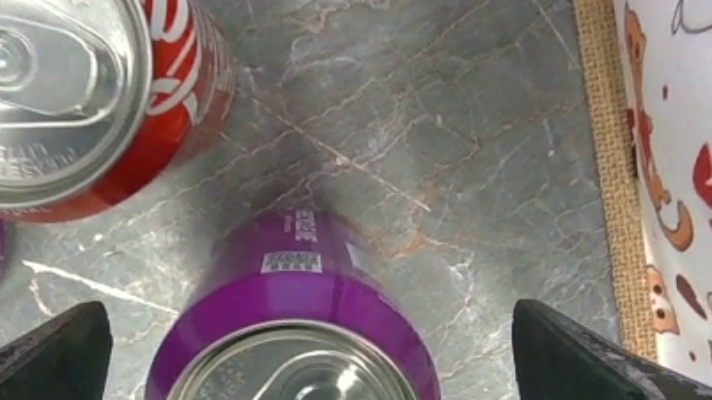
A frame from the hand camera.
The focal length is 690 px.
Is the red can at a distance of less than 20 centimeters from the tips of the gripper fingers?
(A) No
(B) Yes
B
